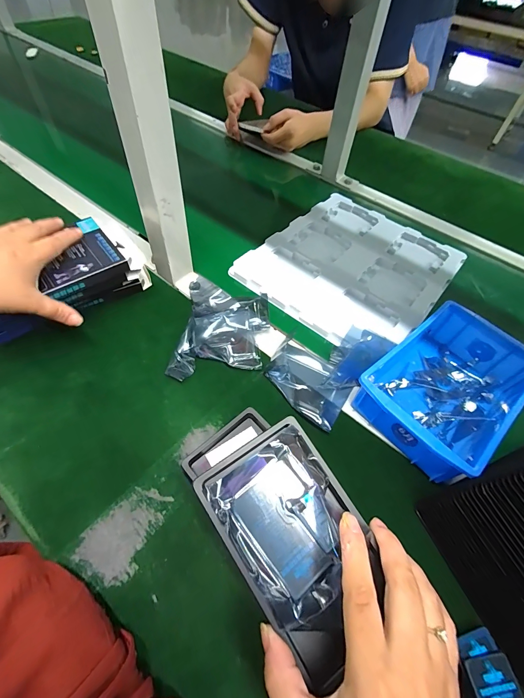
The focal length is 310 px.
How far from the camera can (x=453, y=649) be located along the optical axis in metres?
0.186

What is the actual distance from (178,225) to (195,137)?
54.1cm

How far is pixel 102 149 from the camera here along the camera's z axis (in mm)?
1354

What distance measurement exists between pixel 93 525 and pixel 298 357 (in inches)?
11.10

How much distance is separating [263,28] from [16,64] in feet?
2.811

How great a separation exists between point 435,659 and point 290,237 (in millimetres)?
531

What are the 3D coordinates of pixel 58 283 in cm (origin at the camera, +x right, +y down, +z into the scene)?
(-22.7, -7.3, 35.0)

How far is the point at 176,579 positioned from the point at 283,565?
0.114 meters

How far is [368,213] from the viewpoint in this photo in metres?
0.614

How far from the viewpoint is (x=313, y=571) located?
8.50 inches

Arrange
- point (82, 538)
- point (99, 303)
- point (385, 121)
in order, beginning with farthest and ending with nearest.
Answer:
point (385, 121) > point (99, 303) > point (82, 538)

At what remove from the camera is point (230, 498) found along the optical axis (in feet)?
0.762

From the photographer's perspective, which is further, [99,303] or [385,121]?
[385,121]

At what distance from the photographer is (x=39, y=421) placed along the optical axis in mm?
338

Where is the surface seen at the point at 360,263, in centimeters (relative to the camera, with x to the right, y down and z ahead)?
(16.5, -14.3, 52.7)

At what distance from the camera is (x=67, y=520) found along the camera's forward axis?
289 mm

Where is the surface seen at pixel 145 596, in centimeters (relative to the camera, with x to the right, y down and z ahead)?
(-9.7, 20.5, 26.0)

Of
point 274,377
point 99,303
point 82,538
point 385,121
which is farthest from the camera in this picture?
point 385,121

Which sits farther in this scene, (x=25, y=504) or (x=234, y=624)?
(x=25, y=504)

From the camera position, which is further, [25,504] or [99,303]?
[99,303]

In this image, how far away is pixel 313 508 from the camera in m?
0.236

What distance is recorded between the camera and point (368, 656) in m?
0.161

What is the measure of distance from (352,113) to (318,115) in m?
0.178
